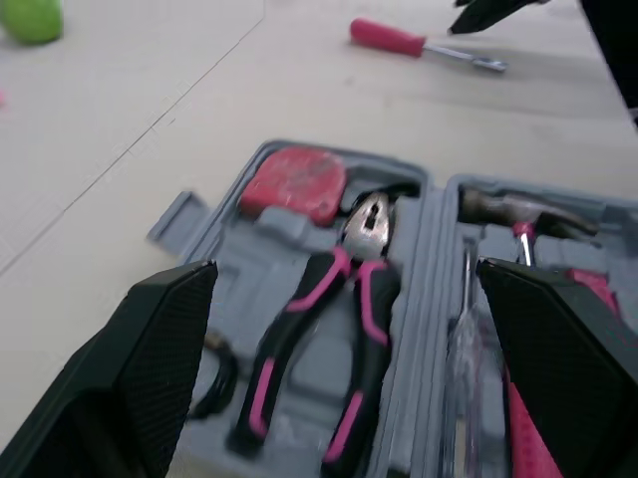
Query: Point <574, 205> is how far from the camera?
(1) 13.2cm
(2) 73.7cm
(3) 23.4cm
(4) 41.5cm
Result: (3)
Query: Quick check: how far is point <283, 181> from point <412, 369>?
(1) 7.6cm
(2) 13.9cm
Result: (2)
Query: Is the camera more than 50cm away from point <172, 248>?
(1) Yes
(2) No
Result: (2)
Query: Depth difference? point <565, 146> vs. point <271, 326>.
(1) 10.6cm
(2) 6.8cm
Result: (1)
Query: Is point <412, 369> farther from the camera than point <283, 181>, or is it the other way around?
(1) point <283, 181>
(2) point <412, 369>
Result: (1)
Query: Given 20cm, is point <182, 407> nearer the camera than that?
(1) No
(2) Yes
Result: (2)
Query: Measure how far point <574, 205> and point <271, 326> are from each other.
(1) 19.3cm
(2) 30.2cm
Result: (1)
